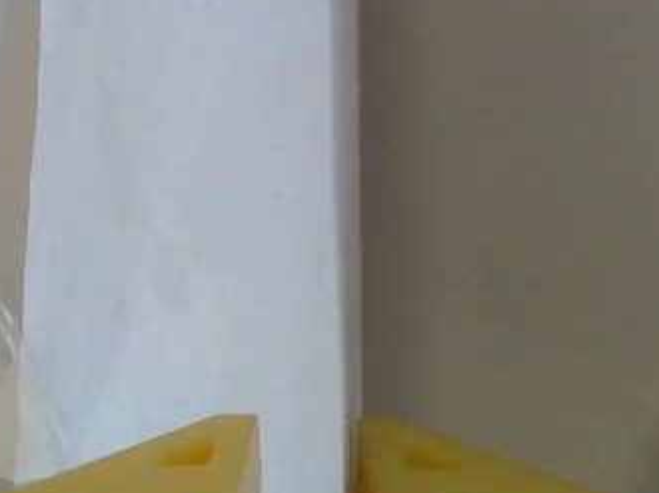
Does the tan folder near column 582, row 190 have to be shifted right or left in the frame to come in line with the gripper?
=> left
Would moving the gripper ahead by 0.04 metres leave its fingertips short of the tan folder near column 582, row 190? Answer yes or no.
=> no
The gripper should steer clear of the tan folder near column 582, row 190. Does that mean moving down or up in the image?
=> down
